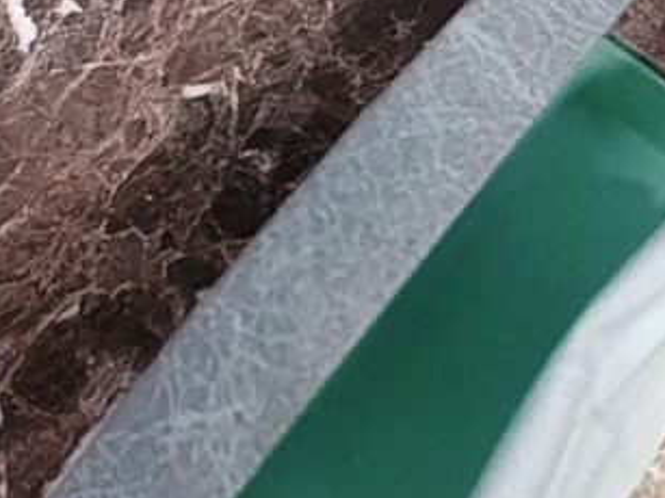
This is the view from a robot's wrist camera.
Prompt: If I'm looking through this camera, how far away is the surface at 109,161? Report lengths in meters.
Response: 0.178

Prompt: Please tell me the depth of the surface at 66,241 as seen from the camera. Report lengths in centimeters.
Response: 17.3

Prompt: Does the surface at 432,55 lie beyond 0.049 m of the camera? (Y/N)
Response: Y

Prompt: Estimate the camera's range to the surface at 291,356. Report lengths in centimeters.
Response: 8.2

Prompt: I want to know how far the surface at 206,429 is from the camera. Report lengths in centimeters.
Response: 7.9

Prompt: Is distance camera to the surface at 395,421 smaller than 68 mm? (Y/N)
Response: N

